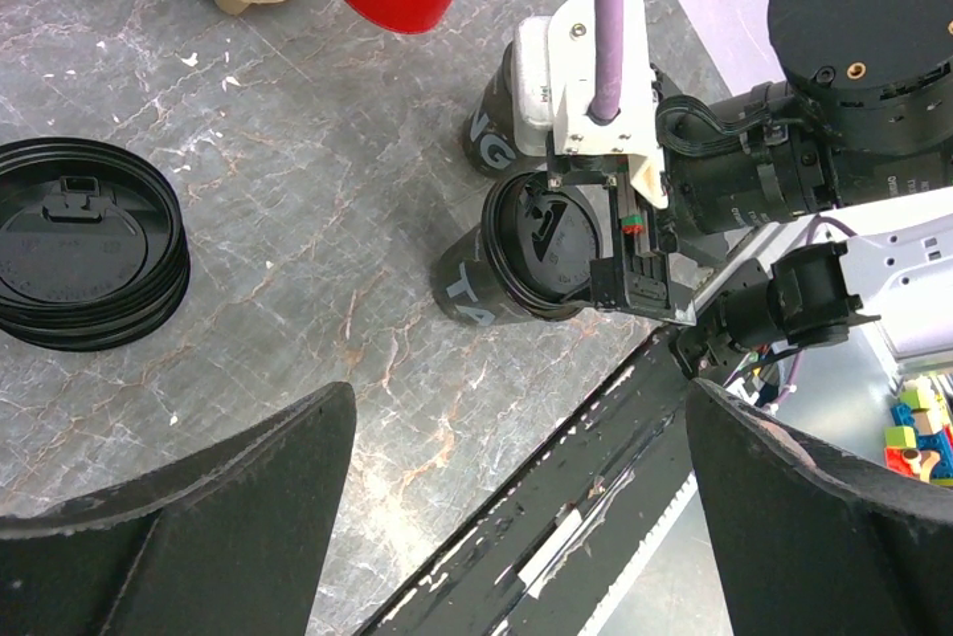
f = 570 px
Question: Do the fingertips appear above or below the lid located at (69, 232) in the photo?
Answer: below

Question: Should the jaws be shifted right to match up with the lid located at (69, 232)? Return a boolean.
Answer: false

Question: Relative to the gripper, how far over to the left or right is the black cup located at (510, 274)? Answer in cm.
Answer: left: 0.6

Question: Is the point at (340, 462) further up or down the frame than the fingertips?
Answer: down

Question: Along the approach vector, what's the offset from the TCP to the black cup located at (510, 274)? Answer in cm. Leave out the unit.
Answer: 15.1

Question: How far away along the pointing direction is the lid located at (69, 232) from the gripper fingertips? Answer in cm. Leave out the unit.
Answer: 12.3

